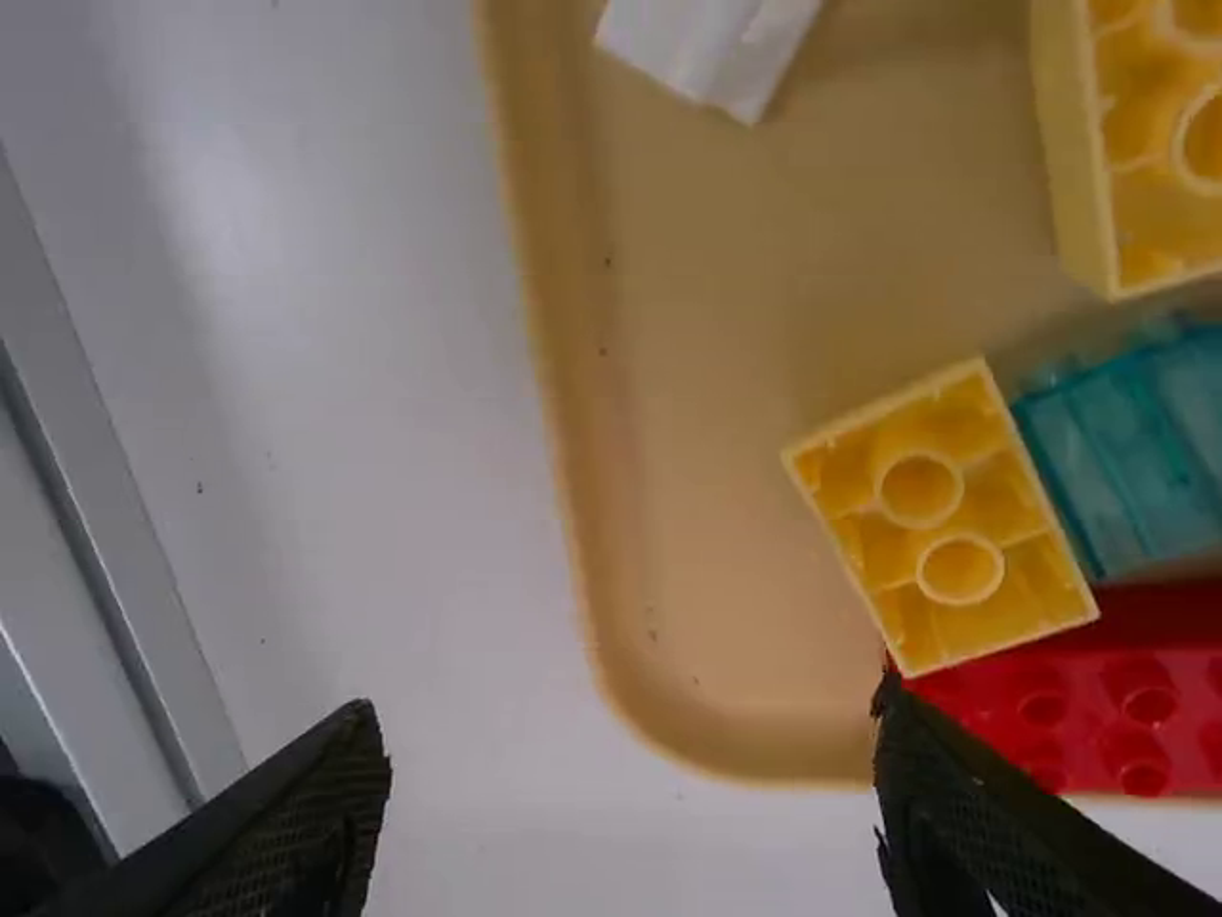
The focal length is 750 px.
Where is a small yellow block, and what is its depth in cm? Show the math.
Location: (940, 516)
Opposite edges: (849, 573), (1041, 484)
Size in the image = √((1041 - 849)² + (573 - 484)²) = 212 px
Physical size ≈ 3.2 cm
Distance = focal length · physical size / size in the image = 750 · 3.2 / 212 = 11.3 cm
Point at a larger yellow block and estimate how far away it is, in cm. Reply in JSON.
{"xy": [1146, 144], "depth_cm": 9.2}
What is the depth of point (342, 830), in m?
0.08
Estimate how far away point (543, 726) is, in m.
0.18
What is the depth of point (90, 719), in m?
0.17
